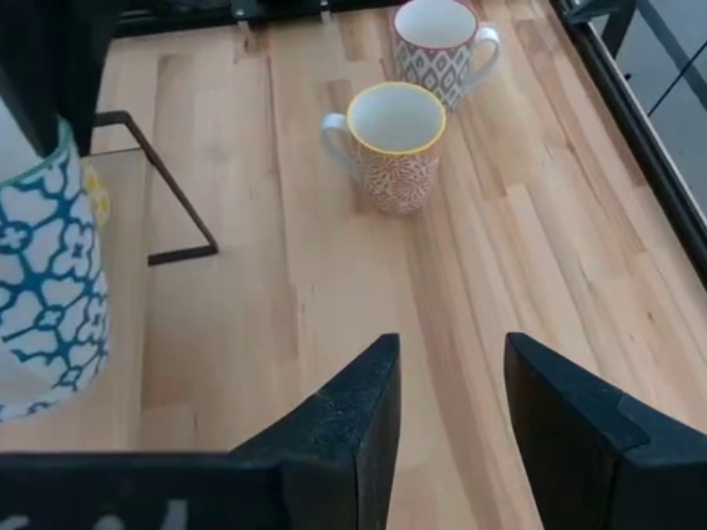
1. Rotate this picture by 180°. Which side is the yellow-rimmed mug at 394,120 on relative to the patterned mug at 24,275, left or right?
left
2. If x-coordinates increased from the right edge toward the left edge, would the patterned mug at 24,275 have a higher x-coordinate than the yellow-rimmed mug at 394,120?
yes
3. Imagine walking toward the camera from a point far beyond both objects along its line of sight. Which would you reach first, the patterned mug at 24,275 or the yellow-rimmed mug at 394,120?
the yellow-rimmed mug
